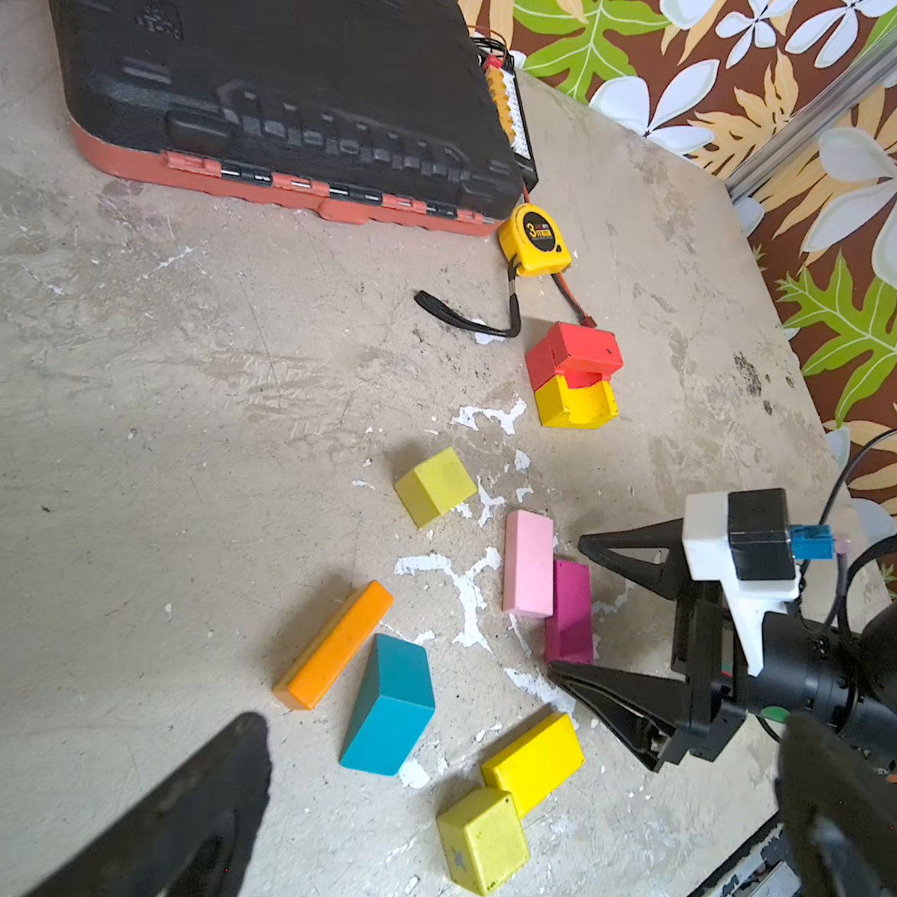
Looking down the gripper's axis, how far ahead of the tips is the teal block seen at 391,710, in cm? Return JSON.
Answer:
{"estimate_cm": 10.4}
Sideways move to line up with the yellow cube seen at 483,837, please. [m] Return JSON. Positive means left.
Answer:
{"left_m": 0.017}
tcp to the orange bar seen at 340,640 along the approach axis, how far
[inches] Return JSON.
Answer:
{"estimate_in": 4.5}
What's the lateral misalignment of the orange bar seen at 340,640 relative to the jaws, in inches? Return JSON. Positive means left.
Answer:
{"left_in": 3.2}
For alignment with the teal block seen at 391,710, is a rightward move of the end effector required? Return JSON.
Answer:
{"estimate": false}
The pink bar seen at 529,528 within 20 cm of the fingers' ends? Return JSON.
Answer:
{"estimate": false}
